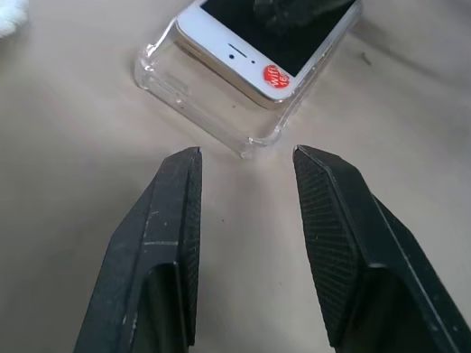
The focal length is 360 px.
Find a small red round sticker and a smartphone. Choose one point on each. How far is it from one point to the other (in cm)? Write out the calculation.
Small red round sticker: pixel (275, 78), depth ≈ 13.7 cm
Smartphone: pixel (267, 63), depth ≈ 14.0 cm
Gap across the image ≈ 0.7 cm
Depth gap = 14.0 − 13.7 = 0.3 cm
Distance = √(gap across the image² + depth gap²) = √(0.7² + 0.3²) = 0.8 cm
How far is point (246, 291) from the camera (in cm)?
8.6
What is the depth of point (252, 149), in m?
0.129
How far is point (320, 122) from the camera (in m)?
0.144
